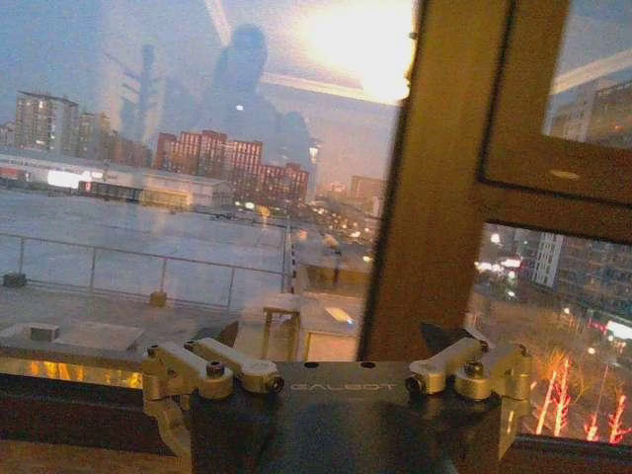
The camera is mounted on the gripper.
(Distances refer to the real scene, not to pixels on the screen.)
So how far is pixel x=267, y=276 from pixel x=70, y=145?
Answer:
around 342 mm
